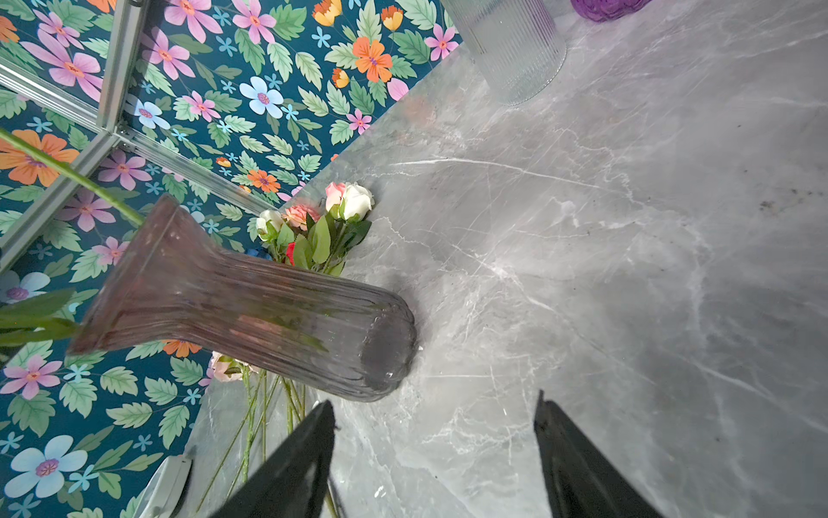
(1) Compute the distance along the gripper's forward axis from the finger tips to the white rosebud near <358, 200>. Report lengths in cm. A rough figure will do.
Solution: approx. 36 centimeters
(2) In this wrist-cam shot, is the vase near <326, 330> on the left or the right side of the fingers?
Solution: left
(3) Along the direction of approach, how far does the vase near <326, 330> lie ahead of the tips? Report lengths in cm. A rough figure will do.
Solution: approx. 12 centimeters
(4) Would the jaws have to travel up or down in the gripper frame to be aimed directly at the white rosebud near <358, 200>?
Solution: down
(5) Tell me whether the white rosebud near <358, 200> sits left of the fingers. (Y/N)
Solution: Y
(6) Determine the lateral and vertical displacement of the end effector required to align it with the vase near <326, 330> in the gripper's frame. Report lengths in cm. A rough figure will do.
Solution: left: 8 centimeters, then down: 7 centimeters
